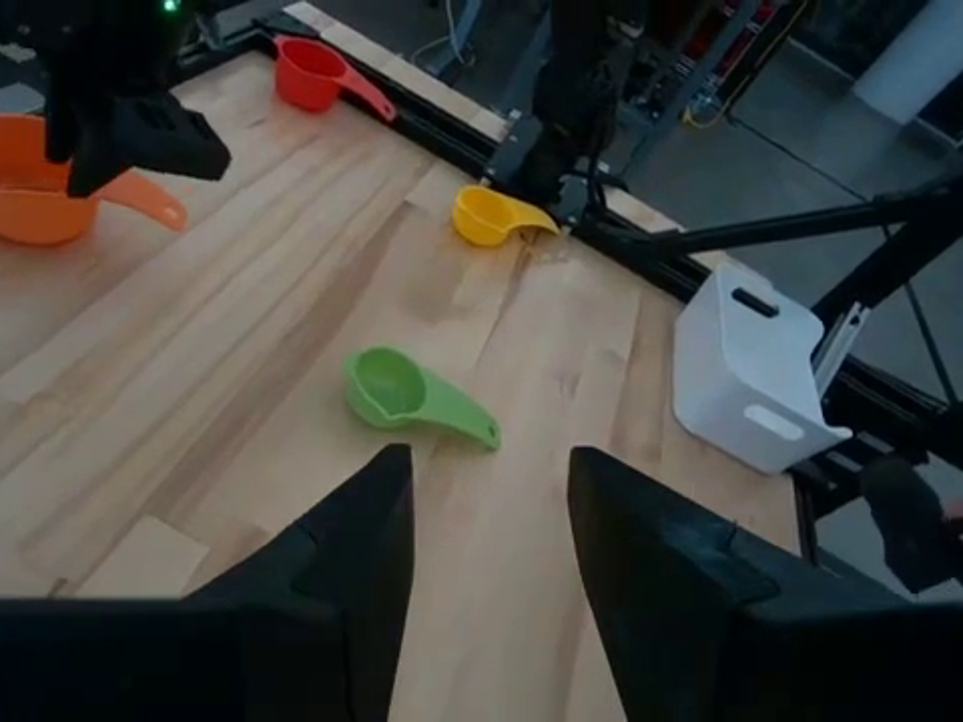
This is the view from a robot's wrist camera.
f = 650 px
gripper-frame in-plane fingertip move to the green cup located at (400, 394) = left by 1.6 in, down by 4.9 in
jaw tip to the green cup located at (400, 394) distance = 14.5 in
